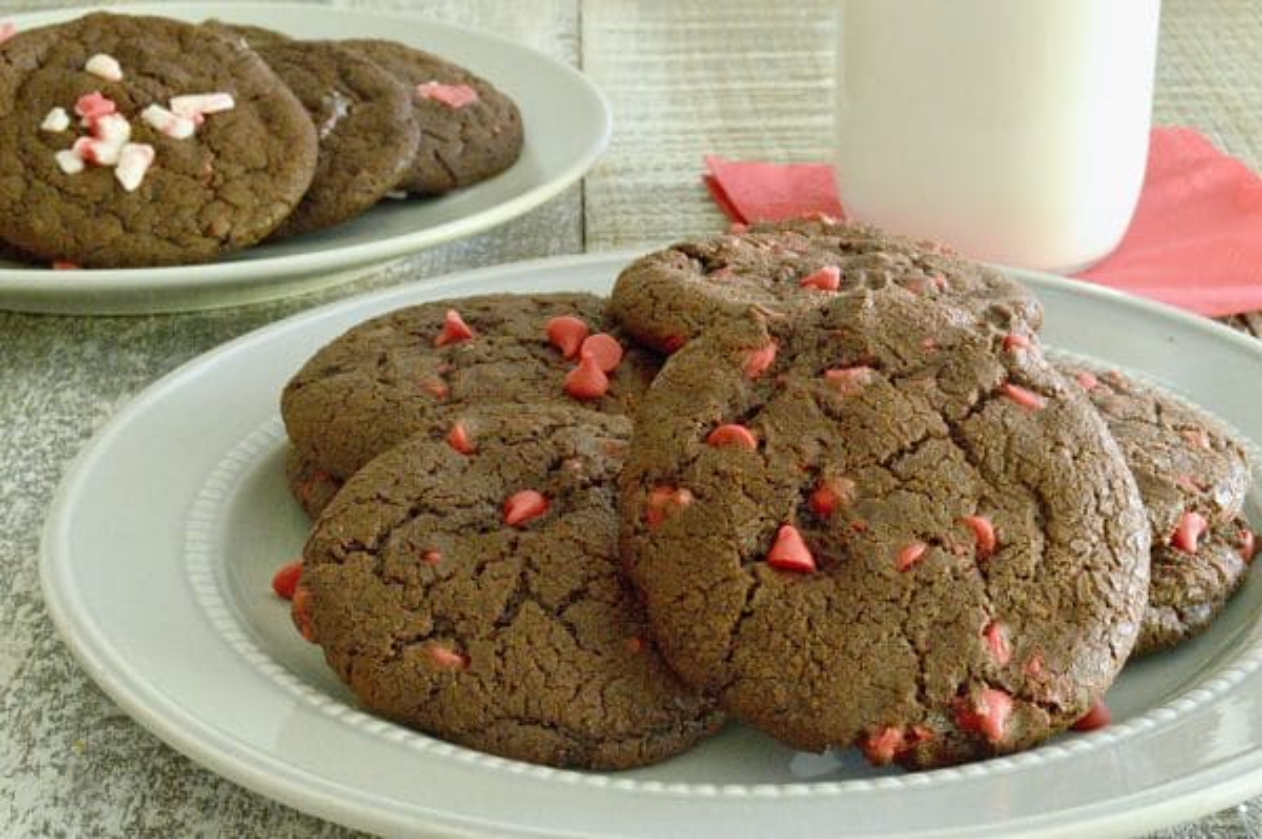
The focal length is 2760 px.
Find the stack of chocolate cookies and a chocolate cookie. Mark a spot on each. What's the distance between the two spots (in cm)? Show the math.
Stack of chocolate cookies: at (749, 514), depth ≈ 38.7 cm
Chocolate cookie: at (886, 533), depth ≈ 38.6 cm
Offset in the image plane ≈ 1.9 cm
Depth offset = 38.7 - 38.6 = 0.1 cm
Distance = √(offset in the image plane² + depth offset²) = √(1.9² + 0.1²) = 1.9 cm
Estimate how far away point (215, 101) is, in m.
0.570
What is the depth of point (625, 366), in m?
0.456
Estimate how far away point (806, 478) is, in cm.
39.1
